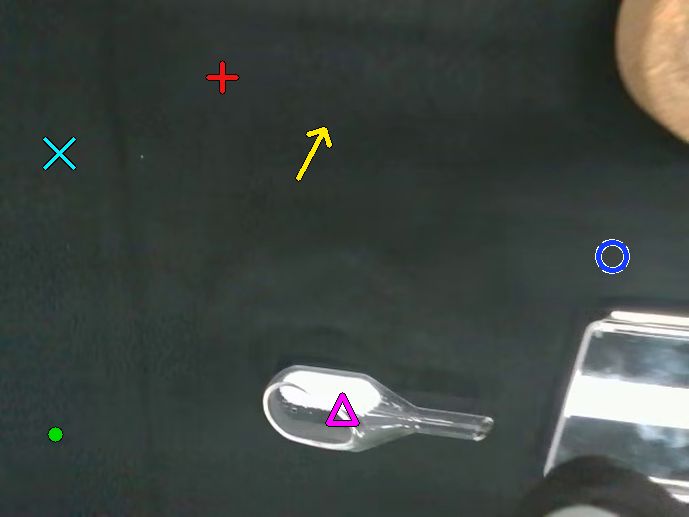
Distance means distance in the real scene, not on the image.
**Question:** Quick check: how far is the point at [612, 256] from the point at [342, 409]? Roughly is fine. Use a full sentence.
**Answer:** The point at [612, 256] and the point at [342, 409] sit about 141 mm from each other.

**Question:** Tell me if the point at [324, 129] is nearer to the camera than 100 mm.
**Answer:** No

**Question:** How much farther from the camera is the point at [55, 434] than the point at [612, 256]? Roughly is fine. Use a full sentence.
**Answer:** The point at [55, 434] sits deeper in the scene than the point at [612, 256], by 67 mm.

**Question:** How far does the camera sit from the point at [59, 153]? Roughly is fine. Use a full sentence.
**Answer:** Seen from the camera, the point at [59, 153] lies at a depth of 275 mm.

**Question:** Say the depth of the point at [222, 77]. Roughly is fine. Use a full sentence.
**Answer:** The z-distance from the camera to the point at [222, 77] is 258 mm.

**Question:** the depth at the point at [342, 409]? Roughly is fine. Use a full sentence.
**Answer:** Relative to the camera, the point at [342, 409] sits at a depth of 317 mm.

